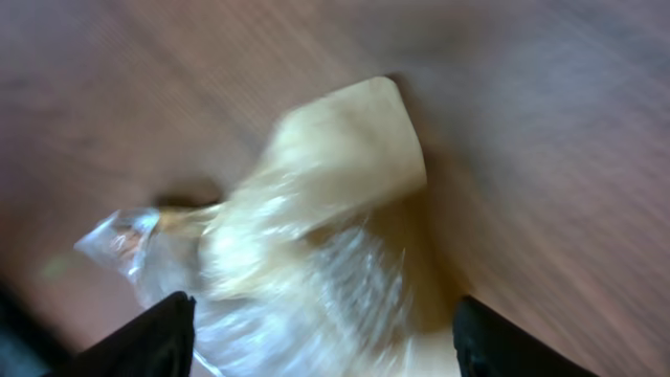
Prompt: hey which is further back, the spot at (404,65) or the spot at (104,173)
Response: The spot at (104,173)

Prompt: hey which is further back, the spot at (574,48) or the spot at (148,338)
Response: The spot at (574,48)

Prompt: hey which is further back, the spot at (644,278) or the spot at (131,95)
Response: The spot at (131,95)

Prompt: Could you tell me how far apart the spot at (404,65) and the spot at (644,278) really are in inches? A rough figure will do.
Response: About 6 inches

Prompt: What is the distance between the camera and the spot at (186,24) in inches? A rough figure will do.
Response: About 8 inches

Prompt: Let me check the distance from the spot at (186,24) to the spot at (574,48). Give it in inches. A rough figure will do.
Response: About 8 inches

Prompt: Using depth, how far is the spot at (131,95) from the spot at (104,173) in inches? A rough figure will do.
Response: About 3 inches

